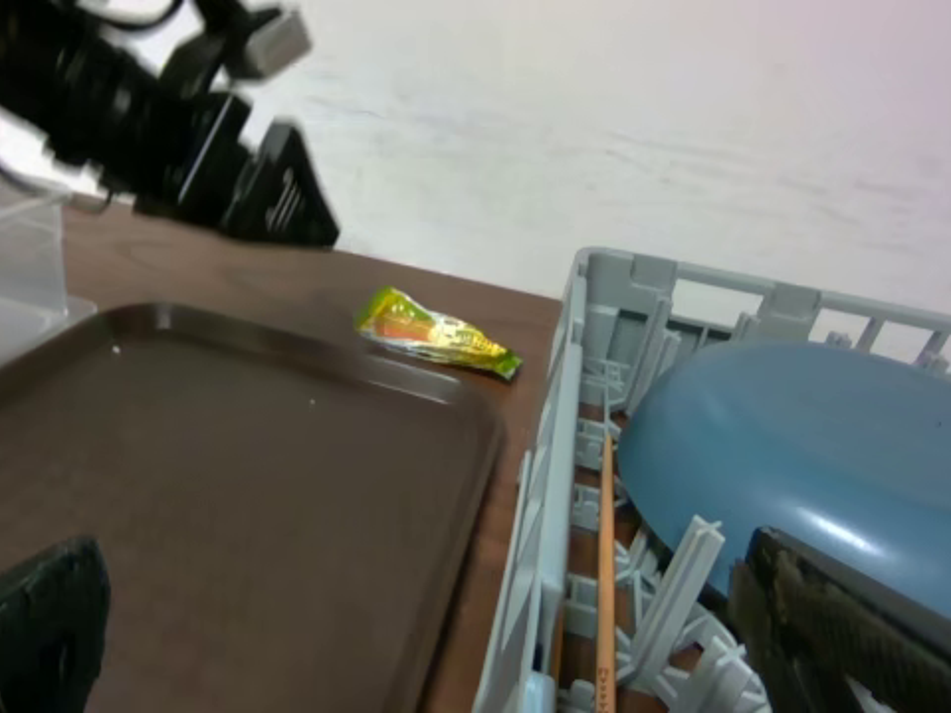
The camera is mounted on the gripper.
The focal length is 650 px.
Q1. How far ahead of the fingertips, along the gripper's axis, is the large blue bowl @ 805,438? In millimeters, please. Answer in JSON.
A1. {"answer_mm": 154}

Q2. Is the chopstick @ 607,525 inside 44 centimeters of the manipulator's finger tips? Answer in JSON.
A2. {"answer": true}

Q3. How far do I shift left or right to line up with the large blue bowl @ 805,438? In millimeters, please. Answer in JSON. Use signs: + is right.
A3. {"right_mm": 161}

